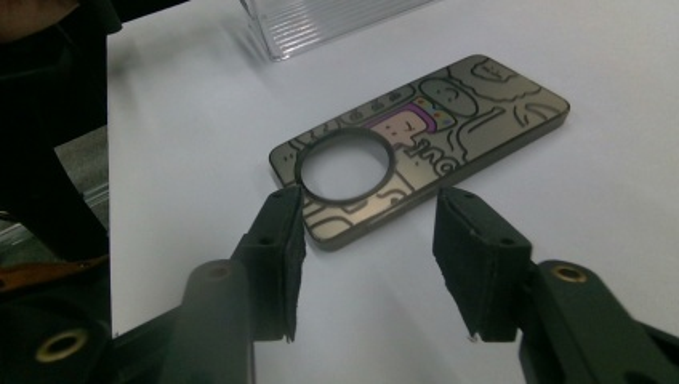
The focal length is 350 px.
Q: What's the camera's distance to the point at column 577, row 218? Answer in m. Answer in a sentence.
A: Looking through the camera, the point at column 577, row 218 is about 0.162 m away.
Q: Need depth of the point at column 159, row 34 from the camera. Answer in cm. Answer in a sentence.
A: The point at column 159, row 34 is at a depth of 38.2 cm.
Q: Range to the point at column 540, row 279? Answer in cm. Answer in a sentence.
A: The depth of the point at column 540, row 279 is 6.7 cm.
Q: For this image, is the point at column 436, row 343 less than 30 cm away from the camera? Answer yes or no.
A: yes
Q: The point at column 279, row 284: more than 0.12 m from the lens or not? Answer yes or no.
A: no
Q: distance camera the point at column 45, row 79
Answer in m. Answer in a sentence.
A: The point at column 45, row 79 lies at roughly 0.304 m from the camera.
